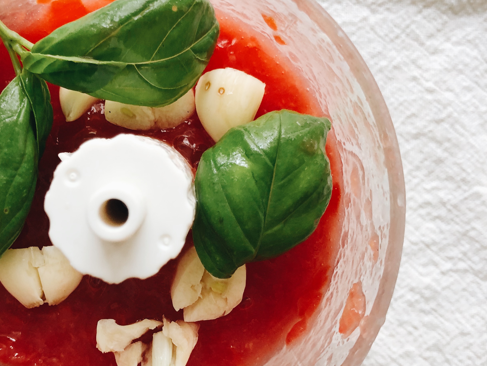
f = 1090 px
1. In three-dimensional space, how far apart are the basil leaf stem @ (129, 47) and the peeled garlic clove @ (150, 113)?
I get 3.5cm.
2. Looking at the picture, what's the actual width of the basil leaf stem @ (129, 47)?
My estimate is 2.4cm.
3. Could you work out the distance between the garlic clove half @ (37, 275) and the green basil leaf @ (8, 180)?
~3.7cm
